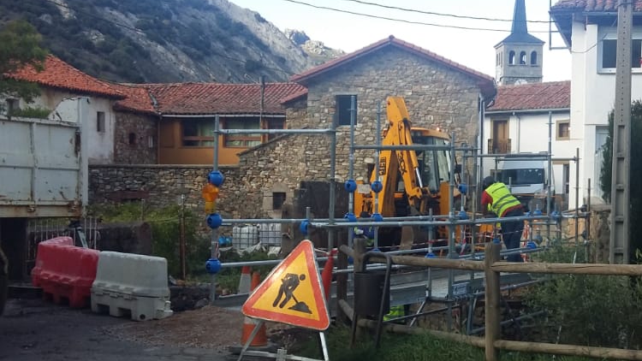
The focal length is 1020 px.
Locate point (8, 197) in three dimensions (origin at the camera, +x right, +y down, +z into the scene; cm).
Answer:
(-343, 19, 1152)

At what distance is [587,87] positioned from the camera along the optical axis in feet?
95.7

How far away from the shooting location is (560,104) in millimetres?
46451

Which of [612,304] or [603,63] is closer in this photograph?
[612,304]

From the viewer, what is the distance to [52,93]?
126 ft

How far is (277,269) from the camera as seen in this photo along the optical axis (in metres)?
9.54

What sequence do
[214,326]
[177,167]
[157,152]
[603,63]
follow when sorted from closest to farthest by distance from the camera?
1. [214,326]
2. [603,63]
3. [177,167]
4. [157,152]

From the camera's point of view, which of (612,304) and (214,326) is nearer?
(612,304)

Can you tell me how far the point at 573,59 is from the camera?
97.8ft

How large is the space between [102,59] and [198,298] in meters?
48.9

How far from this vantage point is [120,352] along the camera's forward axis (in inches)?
447

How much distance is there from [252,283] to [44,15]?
53.3 m

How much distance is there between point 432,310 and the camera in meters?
11.3

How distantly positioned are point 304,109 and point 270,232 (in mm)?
19941

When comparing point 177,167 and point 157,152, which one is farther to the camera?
point 157,152

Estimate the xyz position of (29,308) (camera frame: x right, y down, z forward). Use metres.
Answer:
(-4.23, 1.87, 15.17)

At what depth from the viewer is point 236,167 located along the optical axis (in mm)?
36444

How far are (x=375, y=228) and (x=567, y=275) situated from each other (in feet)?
13.2

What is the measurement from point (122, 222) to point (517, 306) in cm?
1050

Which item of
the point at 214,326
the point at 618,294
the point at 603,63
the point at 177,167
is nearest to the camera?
the point at 618,294

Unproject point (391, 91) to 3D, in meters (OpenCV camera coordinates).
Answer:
(2.65, -3.32, 38.13)

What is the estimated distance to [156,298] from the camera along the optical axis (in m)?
13.8

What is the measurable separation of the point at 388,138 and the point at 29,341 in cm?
677
